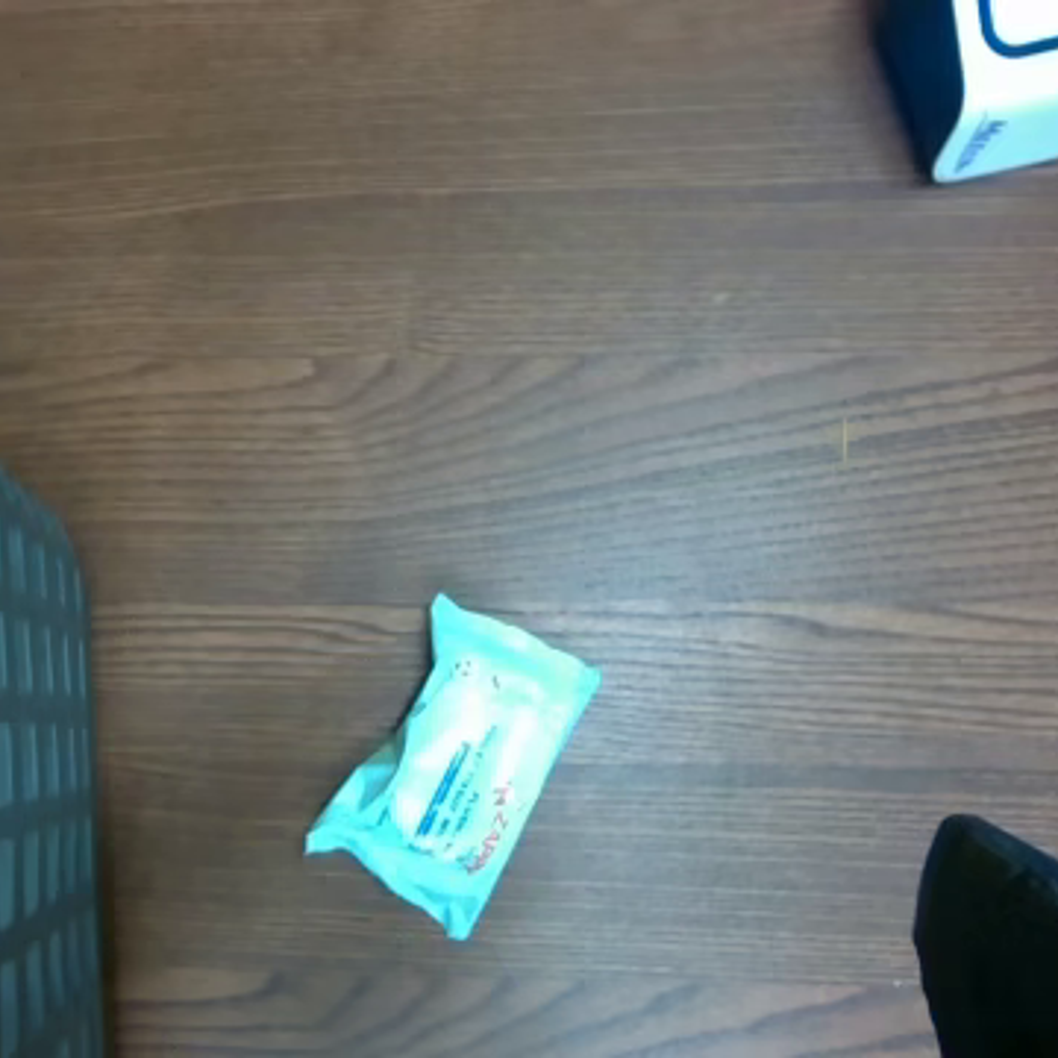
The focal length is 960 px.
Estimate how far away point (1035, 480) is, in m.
0.439
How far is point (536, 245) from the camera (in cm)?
47.8
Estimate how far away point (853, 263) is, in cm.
46.6
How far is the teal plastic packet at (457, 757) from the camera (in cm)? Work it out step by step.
Actual size ≈ 12.3 cm
Endpoints: (388, 886), (524, 633)
Size in pixels = sqrt((524 - 388)^2 + (886 - 633)^2) = 287 px
Distance = focal length * actual size / size in pixels = 960 * 12.3 / 287 = 41.1 cm
